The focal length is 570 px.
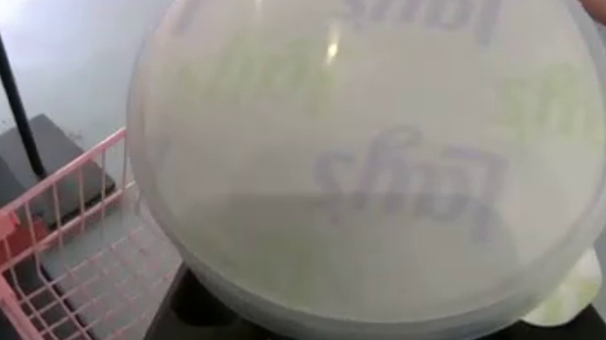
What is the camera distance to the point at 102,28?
69.29 inches

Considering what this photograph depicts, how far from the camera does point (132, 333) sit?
3.675 ft

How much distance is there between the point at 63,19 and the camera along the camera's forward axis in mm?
1756

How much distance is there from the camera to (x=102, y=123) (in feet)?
5.014
